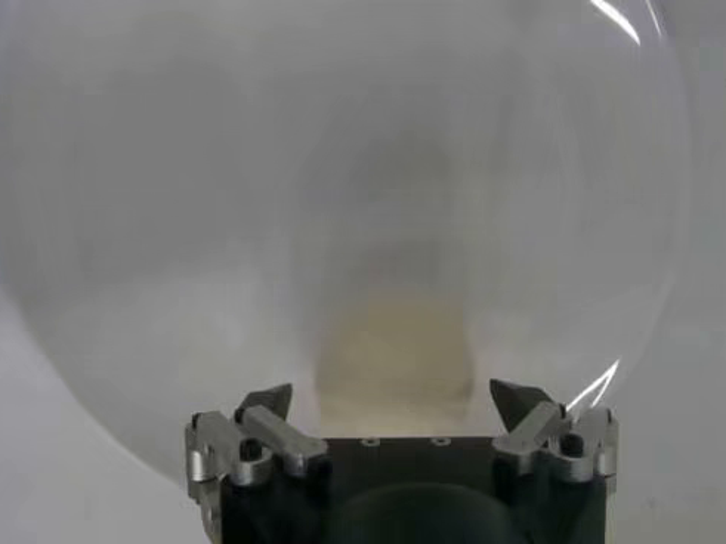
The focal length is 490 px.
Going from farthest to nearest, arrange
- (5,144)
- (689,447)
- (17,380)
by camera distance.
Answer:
(689,447) > (17,380) > (5,144)

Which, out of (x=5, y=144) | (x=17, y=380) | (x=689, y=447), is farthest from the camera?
(x=689, y=447)

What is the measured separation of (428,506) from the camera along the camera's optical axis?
0.13 meters

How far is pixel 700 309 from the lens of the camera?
27.6 centimetres

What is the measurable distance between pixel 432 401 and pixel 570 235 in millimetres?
111

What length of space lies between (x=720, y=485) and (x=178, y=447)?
0.33 m

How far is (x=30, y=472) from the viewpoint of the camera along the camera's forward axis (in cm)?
23.2

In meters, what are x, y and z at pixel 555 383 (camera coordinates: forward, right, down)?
(0.259, 0.104, 0.060)

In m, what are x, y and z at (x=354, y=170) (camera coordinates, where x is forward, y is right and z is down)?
(0.232, -0.004, -0.048)

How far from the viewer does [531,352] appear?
25.6 cm

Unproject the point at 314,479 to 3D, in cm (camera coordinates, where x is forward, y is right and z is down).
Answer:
(14.6, -1.5, 6.3)

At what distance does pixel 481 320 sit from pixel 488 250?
36 mm

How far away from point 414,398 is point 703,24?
24.7 cm

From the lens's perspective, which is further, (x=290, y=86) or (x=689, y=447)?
(x=689, y=447)

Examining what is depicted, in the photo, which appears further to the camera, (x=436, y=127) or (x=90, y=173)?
(x=436, y=127)

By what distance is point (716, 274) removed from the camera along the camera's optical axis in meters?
0.27

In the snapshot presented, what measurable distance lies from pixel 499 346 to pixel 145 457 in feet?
0.60

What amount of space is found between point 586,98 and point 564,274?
8.8 centimetres

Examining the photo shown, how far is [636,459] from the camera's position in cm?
28.4

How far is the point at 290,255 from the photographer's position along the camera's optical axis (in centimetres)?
23.3

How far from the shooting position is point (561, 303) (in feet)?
0.83

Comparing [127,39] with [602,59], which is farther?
[602,59]

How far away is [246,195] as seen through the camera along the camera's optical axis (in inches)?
8.89
